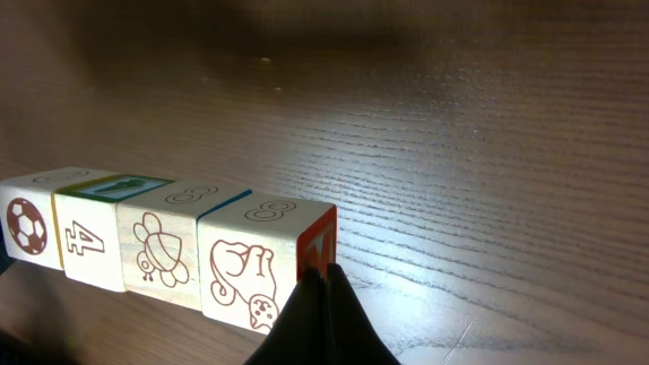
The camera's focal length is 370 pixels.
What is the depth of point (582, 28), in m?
0.149
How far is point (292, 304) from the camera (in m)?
0.071
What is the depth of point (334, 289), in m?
0.076
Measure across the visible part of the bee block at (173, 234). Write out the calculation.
True size ≈ 4.0 cm
Endpoints: (155, 298), (189, 182)
Size in the image = √((189 - 155)² + (298 - 182)²) = 121 px
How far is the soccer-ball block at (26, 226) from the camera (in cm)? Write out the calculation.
True size ≈ 2.0 cm
Endpoints: (12, 201), (41, 251)
Size in the image = √((41 - 12)² + (251 - 201)²) = 58 px
Depth = focal length · true size / size in the image = 370 · 2.0 / 58 = 12.8 cm
